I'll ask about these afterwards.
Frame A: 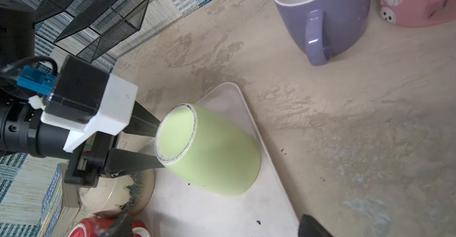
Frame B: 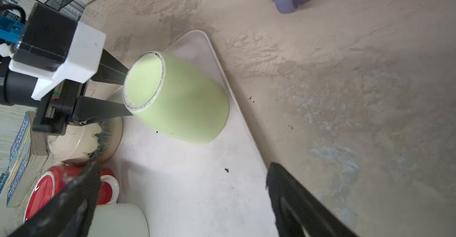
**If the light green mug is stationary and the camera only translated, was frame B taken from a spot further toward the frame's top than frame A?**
No

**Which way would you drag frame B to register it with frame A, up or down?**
Down

